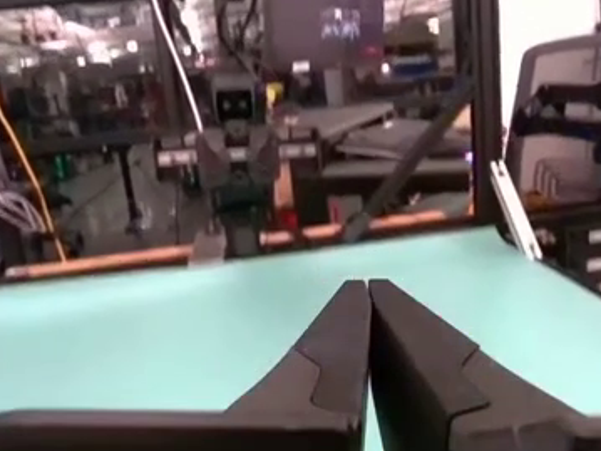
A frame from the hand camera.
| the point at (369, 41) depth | 148cm |
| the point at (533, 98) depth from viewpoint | 105cm |
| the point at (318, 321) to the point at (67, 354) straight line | 56cm |
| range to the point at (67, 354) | 58cm |
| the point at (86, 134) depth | 357cm |
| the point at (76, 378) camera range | 53cm |
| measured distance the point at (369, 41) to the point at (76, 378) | 123cm |
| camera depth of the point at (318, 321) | 9cm |
